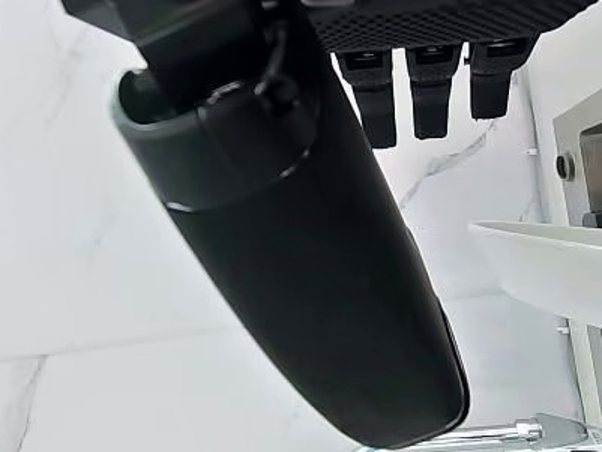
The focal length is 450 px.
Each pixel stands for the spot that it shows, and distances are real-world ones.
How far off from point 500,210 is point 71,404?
54.1 centimetres

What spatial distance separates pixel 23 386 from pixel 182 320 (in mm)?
206

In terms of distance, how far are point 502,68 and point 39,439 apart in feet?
2.138

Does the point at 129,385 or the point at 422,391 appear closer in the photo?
the point at 422,391

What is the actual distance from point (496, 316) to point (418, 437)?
450mm

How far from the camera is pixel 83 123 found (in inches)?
22.51

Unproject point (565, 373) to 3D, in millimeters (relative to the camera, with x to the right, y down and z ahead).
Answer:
(287, 161, 467)

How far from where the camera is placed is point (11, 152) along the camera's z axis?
1.943ft

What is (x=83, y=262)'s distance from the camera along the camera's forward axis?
0.570 m

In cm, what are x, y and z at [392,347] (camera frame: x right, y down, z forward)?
(1.5, 2.0, 7.2)

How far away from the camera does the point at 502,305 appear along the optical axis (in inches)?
19.14

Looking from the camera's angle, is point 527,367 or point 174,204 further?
point 527,367

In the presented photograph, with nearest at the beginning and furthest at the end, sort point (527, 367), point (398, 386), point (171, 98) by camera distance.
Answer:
point (171, 98)
point (398, 386)
point (527, 367)

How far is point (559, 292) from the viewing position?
0.542 feet

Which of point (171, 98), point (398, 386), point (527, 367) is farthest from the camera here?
point (527, 367)

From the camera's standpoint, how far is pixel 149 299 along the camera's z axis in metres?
0.552

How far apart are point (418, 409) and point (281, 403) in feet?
1.560

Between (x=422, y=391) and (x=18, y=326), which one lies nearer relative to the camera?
(x=422, y=391)

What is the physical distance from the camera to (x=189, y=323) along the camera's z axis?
0.546m

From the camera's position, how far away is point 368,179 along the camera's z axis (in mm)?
62

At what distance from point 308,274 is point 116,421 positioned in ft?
1.913

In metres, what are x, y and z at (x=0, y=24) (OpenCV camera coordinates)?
(-0.367, -0.250, 0.603)

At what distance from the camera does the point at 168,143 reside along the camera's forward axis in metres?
0.055
